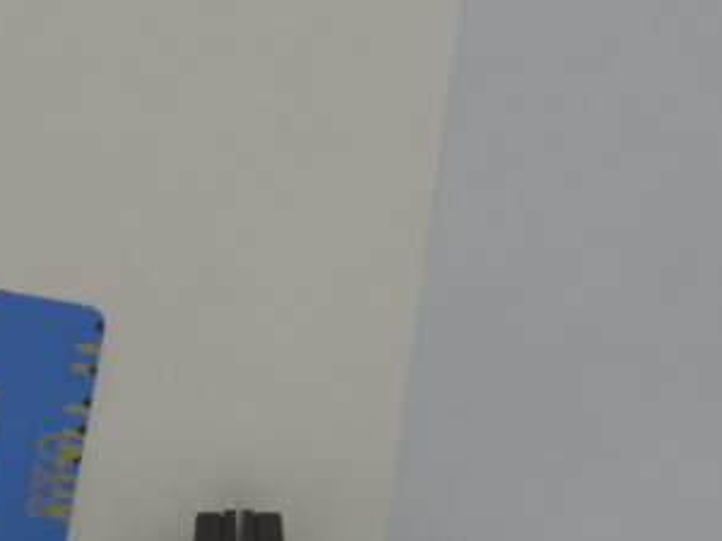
Prompt: Estimate the distance that separates the spot at pixel [472, 46] and the spot at pixel [554, 508]. In metres, please. Leave out the unit.
Response: 0.086

Prompt: Give me the depth of the spot at pixel [155, 3]. In metres, please. Leave out the unit.
Response: 0.077

Prompt: Which is closer to the camera if you compare the spot at pixel [554, 508] and the spot at pixel [513, 167]?
Response: spot at pixel [513, 167]

Prompt: Tell me by how much the spot at pixel [643, 409] is farther from the camera than the spot at pixel [472, 46]. In metres, please. Leave out the unit.
Response: 0.031

Prompt: How far does the camera sit from the spot at pixel [557, 195]? In metres, please. Leave out the unit.
Response: 0.104

Prompt: Not the pixel distance, the real one: how far is the spot at pixel [513, 167] from the spot at pixel [155, 3]? In metres, please. Leave out the unit.
Response: 0.057

Prompt: Could you tell me how far apart the spot at pixel [643, 409] and the spot at pixel [557, 195] really are? In metres, please. Leave out the unit.
Response: 0.046

